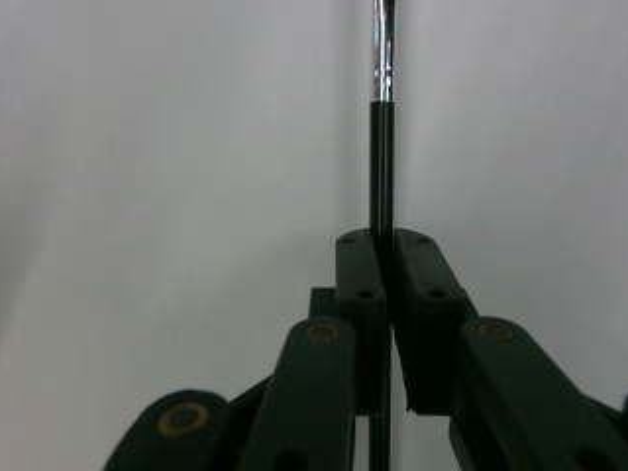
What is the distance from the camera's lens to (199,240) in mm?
125

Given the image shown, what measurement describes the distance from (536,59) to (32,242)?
0.152 meters

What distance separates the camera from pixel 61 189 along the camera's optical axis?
12.7 cm

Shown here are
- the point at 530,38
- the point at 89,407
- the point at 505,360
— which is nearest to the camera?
the point at 505,360

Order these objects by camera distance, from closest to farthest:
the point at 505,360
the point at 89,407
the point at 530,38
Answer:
1. the point at 505,360
2. the point at 530,38
3. the point at 89,407

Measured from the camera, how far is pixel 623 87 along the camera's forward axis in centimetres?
11.1

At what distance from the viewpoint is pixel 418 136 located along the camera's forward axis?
0.117 metres

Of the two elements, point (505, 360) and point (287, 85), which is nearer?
point (505, 360)

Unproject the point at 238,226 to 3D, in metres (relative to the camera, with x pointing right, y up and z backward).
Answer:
(-0.021, 0.003, -0.124)

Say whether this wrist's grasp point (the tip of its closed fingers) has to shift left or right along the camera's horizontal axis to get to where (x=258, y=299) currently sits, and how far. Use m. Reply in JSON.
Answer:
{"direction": "left", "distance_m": 0.035}

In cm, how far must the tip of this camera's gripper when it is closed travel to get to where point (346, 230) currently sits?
1.5

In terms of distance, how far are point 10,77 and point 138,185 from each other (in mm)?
46

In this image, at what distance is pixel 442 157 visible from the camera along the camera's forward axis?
117 millimetres

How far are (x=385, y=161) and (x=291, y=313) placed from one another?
0.051m

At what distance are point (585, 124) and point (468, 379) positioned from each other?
89mm

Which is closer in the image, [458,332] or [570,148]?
[458,332]

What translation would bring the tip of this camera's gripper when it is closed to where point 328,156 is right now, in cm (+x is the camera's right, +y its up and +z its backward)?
(-1.4, 3.0, -0.8)

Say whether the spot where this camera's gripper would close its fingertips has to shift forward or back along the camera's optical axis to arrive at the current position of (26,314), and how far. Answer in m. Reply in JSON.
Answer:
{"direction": "forward", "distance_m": 0.019}

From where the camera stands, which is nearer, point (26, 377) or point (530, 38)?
point (530, 38)

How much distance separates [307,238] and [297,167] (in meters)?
0.020

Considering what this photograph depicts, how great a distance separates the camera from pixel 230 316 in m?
0.127

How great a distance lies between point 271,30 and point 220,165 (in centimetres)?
4.0

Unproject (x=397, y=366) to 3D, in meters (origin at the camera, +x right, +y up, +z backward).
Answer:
(0.021, -0.033, -0.106)

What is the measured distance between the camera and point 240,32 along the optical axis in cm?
11.9

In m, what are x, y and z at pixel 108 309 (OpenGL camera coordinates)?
(-0.060, -0.022, -0.129)

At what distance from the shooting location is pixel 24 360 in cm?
13.3

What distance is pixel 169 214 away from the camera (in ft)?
0.411
